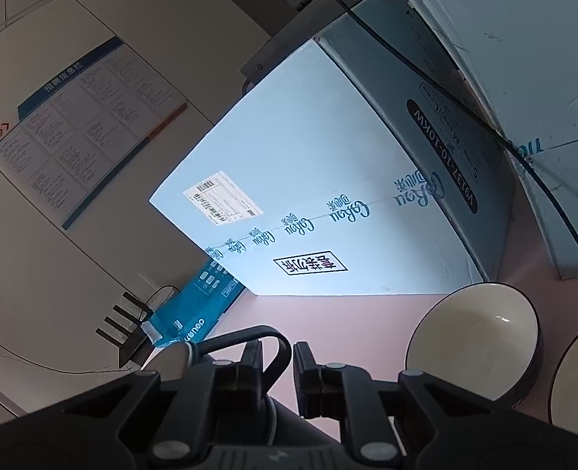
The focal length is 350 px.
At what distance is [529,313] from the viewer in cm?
21.0

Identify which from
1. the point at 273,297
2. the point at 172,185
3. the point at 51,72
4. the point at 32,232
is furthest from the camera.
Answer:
the point at 51,72

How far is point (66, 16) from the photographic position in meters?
1.737

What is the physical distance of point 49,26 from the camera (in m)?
1.658

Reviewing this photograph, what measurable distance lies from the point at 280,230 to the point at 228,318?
337 millimetres

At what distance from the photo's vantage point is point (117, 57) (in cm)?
194.7

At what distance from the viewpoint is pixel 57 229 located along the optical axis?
5.202 feet

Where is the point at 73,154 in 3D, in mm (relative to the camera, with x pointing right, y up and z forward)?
(-1207, 479, 1704)

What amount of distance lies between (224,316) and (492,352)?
56.6 cm

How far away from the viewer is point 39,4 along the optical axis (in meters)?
1.594

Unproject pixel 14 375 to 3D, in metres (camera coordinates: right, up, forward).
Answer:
(-1.383, -0.679, 1.271)

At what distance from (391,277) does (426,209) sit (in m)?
0.134

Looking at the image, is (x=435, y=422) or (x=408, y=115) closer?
(x=435, y=422)

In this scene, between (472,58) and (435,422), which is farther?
(472,58)

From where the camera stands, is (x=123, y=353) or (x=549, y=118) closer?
(x=549, y=118)

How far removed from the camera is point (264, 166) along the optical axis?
34.8cm

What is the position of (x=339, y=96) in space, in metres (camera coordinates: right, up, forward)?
(0.036, 0.097, 0.234)

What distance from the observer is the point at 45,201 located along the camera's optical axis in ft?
5.140

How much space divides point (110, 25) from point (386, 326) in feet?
8.556

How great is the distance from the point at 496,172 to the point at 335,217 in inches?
7.45

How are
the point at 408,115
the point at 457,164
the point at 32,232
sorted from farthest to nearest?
1. the point at 32,232
2. the point at 457,164
3. the point at 408,115

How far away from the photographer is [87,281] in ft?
5.364

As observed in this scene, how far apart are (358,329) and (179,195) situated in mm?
313
